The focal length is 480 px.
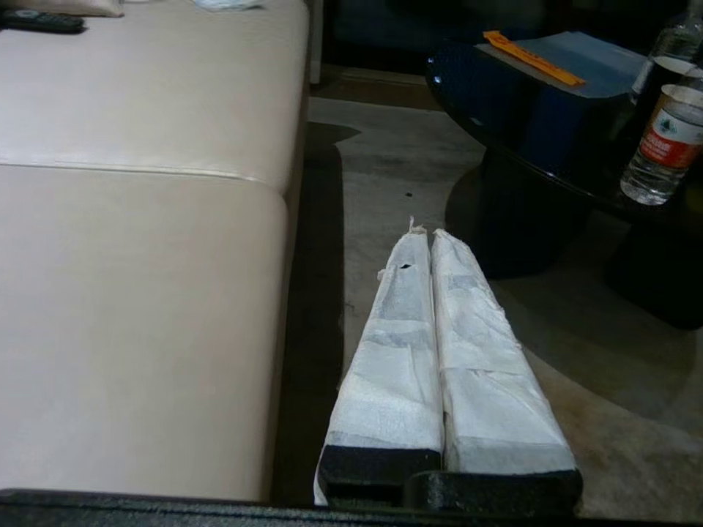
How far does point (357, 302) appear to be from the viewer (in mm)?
1029

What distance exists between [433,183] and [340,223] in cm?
36.8

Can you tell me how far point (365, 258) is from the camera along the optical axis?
113.7 centimetres

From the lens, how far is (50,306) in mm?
396

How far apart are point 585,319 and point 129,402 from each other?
1003 millimetres

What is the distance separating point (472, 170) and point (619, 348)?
2.373 ft

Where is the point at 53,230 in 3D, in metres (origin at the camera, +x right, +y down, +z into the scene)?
(-0.282, -0.031, 0.468)

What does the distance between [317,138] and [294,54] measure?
660 millimetres

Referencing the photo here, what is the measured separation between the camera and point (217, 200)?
540mm

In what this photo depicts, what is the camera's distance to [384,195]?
1.34 meters

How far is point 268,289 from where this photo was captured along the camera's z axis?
1.483ft

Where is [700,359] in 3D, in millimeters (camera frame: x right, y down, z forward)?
(783, 216, 1004)

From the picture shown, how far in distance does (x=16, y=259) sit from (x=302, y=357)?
0.55m

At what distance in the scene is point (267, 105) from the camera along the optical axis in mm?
726

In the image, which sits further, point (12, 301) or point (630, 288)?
point (630, 288)

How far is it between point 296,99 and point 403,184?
26.38 inches

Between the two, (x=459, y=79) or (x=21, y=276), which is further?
(x=459, y=79)

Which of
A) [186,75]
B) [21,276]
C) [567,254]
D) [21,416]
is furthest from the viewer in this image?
[567,254]

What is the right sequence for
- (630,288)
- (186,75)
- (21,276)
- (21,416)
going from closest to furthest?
(21,416) → (21,276) → (186,75) → (630,288)

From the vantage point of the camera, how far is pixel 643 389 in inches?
36.51

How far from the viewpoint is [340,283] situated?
41.95 inches

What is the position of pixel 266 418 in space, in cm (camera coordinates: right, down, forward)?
(-6.4, 11.8, 36.3)

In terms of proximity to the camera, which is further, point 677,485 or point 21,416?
point 677,485
